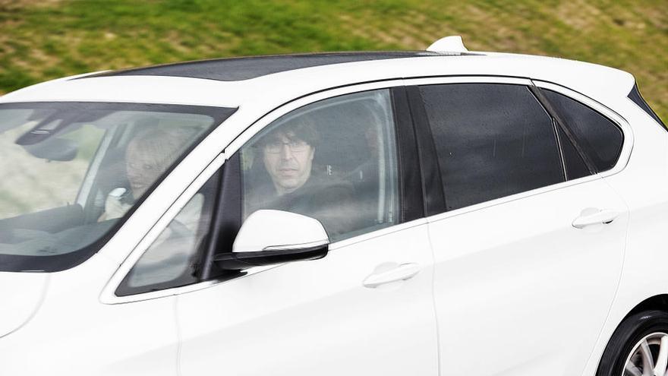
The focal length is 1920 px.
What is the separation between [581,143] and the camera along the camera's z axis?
8.20m

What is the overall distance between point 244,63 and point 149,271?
2.17m

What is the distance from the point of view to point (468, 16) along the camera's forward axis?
29.0 metres

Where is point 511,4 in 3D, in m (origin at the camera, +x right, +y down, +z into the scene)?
(2.83, -2.93, 30.55)

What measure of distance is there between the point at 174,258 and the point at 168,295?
18 cm

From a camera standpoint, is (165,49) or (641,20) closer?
(165,49)

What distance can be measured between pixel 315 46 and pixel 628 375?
1576cm

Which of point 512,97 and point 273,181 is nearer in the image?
point 273,181

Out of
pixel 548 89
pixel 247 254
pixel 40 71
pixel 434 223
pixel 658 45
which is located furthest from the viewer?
pixel 658 45

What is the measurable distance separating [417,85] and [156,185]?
1.74 m

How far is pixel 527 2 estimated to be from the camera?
30.9 meters

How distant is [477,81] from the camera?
774 centimetres

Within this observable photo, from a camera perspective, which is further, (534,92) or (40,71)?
(40,71)

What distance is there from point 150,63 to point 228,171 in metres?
15.3

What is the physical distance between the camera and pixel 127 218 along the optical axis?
5715 millimetres

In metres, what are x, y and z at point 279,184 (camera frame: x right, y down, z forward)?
(-0.18, -0.01, 6.43)

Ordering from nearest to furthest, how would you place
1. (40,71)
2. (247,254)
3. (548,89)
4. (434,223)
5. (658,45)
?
1. (247,254)
2. (434,223)
3. (548,89)
4. (40,71)
5. (658,45)

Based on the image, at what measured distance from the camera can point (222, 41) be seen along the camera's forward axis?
23109 mm

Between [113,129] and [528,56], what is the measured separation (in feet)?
8.12

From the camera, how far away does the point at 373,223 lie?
668cm

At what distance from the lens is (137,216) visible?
5676 mm

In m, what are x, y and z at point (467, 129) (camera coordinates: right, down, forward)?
(0.52, -0.23, 7.47)

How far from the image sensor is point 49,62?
20609 millimetres
